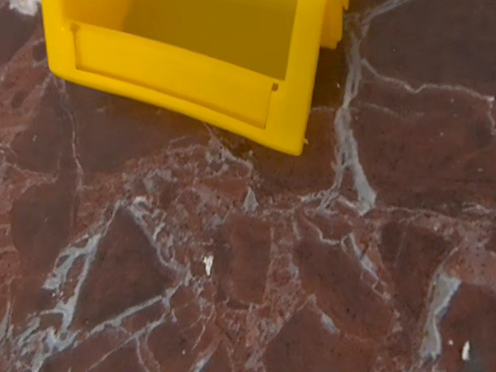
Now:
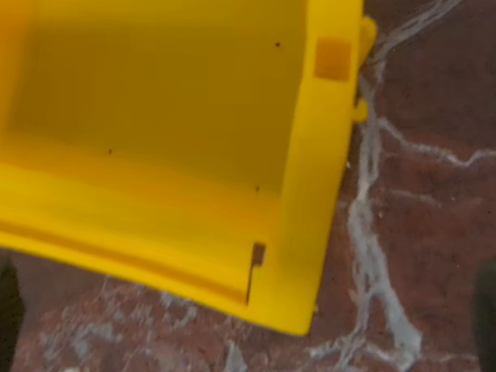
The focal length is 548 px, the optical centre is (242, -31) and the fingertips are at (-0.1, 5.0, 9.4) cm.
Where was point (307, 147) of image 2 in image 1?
[304, 14]
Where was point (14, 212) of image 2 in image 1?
[126, 68]
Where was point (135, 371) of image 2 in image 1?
[183, 201]
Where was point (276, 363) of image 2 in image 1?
[277, 203]
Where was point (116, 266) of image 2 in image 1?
[183, 104]
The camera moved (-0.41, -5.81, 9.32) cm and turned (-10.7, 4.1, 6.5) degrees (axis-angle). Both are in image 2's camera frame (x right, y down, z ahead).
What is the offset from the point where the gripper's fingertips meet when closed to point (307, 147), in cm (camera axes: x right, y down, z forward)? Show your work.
Same point in image 1: (304, 14)
Lens distortion: small
With the camera's turn undone = (304, 14) rotated by (10.7, -4.1, -6.5) degrees = (264, -94)
Shift in y = -94 - 147 = -241 px
Pixels from centre = -94 - (-31) = -63 px
Depth = (focal length * move down - pixels from centre * move ahead) / shift = (548 * (-5.81) - (-63) * 9.32) / (-241) = (-3183.88 - (-587.16)) / (-241) = -2596.72 / (-241) = 10.8 cm
Right of the camera: about 1.3 cm
Down from the camera: about 3.3 cm
Offset = (right, down, depth) - fingertips = (1.3, 3.3, 10.8) - (-0.1, 5.0, 9.4) = (1.4, -1.7, 1.4) cm
Would the fingertips close on that exact spot? no
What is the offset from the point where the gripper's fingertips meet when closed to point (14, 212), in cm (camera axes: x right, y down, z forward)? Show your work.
Same point in image 1: (126, 68)
Lens distortion: small
With the camera's turn undone = (126, 68) rotated by (10.7, -4.1, -6.5) degrees = (93, -20)
Shift in y = -20 - 212 = -232 px
Pixels from centre = -20 - (-31) = 11 px
Depth = (focal length * move down - pixels from centre * move ahead) / shift = (548 * (-5.81) - 11 * 9.32) / (-232) = (-3183.88 - 102.52) / (-232) = -3286.4 / (-232) = 14.2 cm
Right of the camera: about -5.9 cm
Down from the camera: about 5.9 cm
Offset = (right, down, depth) - fingertips = (-5.9, 5.9, 14.2) - (-0.1, 5.0, 9.4) = (-5.8, 0.9, 4.8) cm
Would the fingertips close on that exact spot? no
